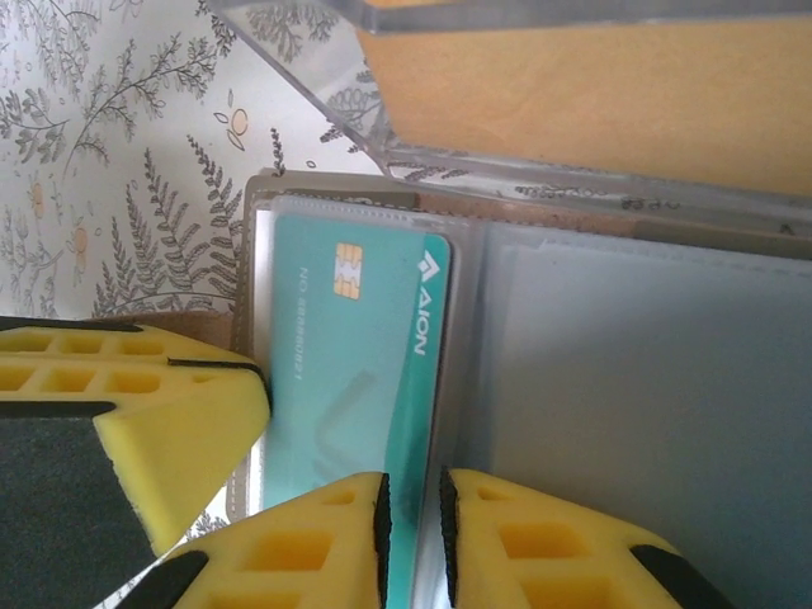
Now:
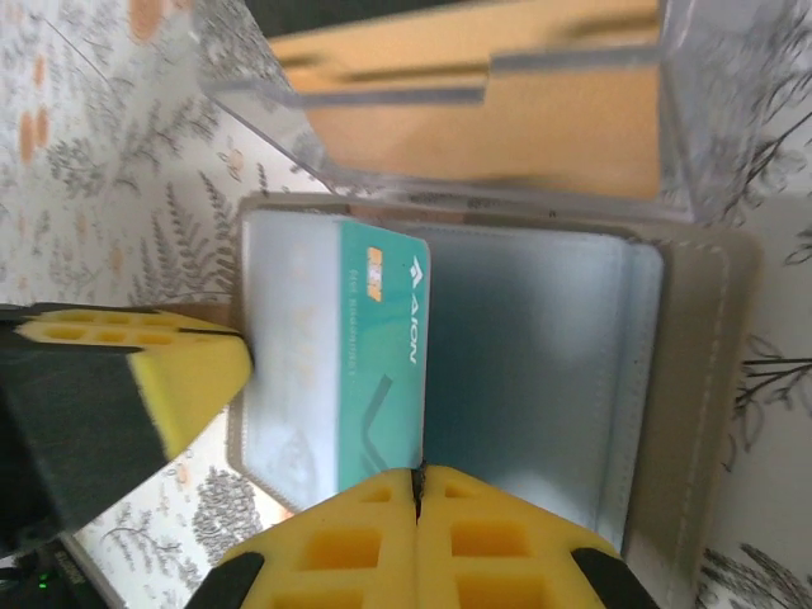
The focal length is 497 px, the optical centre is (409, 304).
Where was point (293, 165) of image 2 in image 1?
[328, 132]
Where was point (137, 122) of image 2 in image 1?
[105, 69]
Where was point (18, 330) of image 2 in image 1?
out of view
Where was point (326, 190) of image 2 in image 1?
[377, 171]
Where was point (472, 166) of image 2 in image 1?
[661, 146]
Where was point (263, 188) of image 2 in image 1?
[278, 162]
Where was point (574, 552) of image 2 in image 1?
on the gripper
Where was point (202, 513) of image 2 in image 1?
hidden
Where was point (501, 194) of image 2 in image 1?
[692, 192]
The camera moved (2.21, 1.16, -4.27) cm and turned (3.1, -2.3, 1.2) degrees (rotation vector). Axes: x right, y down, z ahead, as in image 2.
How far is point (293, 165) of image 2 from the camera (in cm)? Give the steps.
Same point in image 1: (328, 132)
Lens distortion: small
Without the rotation = (328, 132) rotated by (-3.1, 2.3, -1.2) degrees = (346, 164)
Disparity in x = 346 - 293 = 53 px
Pixels from centre = 346 - 409 = -63 px
Depth = (focal length · move right - pixels from centre · move ahead) / disparity = (497 · 2.21 - (-63) · (-4.27)) / 53 = (1098.37 - 269.01) / 53 = 829.36 / 53 = 15.6 cm
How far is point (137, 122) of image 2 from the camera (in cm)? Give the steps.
Same point in image 1: (105, 69)
Lens distortion: small
Without the rotation = (105, 69) rotated by (-3.1, 2.3, -1.2) degrees = (134, 112)
Disparity in y = 112 - 122 = -10 px
Pixels from centre = 112 - 304 = -192 px
Depth = (focal length · move down - pixels from centre · move ahead) / disparity = (497 · 1.16 - (-192) · (-4.27)) / (-10) = (576.52 - 819.84) / (-10) = -243.32 / (-10) = 24.3 cm
